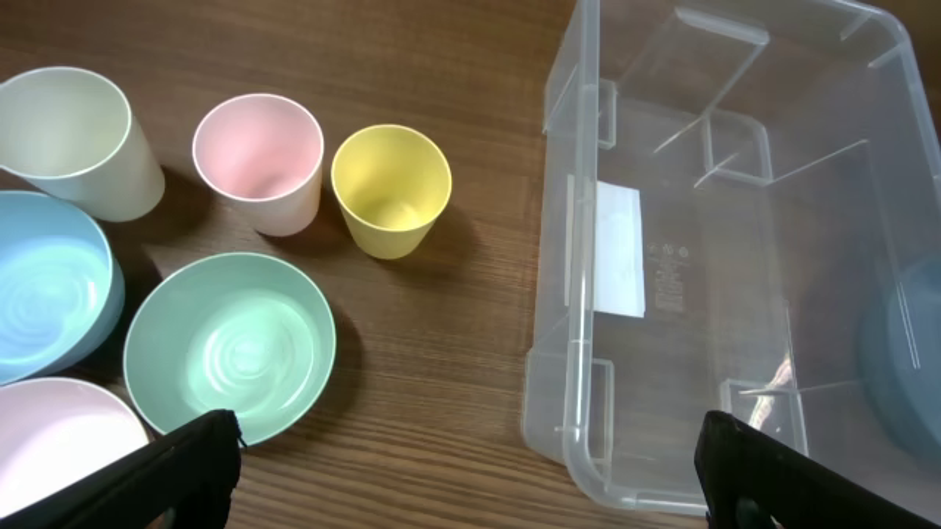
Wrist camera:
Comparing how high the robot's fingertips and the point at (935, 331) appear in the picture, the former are lower.
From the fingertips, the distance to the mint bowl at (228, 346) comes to 11 in.
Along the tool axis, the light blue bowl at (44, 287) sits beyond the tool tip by 8 in.
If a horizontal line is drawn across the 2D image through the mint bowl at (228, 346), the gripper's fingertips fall below it.
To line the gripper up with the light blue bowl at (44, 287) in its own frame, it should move 11 in left and 3 in down.
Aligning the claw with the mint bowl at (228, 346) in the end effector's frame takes 7 in left and 5 in down.
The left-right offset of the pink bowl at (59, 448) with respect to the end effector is 10 in left.
